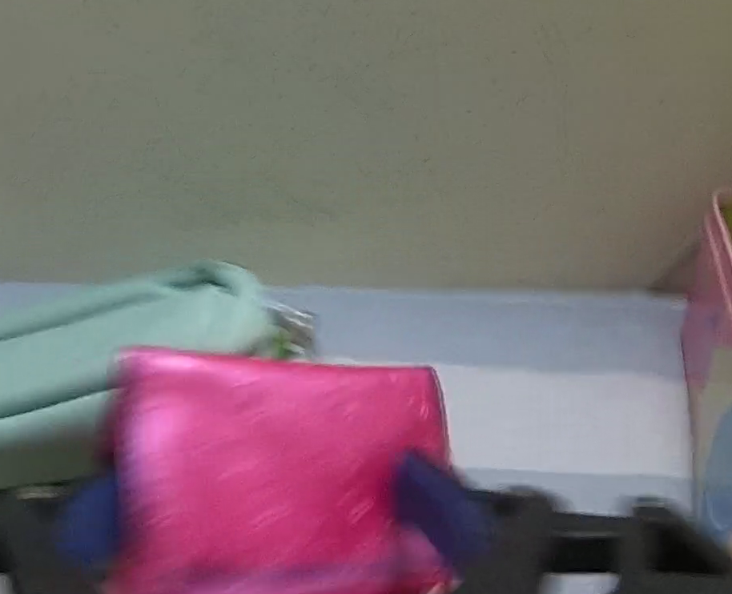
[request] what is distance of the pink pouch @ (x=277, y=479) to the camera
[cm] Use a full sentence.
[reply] The distance between the lens and the pink pouch @ (x=277, y=479) is 11.7 cm.
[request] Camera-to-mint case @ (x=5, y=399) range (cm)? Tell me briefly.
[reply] The mint case @ (x=5, y=399) is at a depth of 15.3 cm.
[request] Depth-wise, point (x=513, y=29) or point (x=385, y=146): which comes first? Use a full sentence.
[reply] When point (x=513, y=29) and point (x=385, y=146) are compared by distance to the camera, the closer is point (x=513, y=29).
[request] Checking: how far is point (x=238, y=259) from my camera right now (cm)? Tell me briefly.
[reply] In camera coordinates, point (x=238, y=259) has a depth of 31.6 cm.
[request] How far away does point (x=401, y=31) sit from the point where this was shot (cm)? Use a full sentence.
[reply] In this image, the depth of point (x=401, y=31) is roughly 24.5 cm.
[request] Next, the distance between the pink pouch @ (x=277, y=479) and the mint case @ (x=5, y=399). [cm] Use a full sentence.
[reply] In the real scene, the pink pouch @ (x=277, y=479) and the mint case @ (x=5, y=399) are separated by 9.7 cm, point to point.
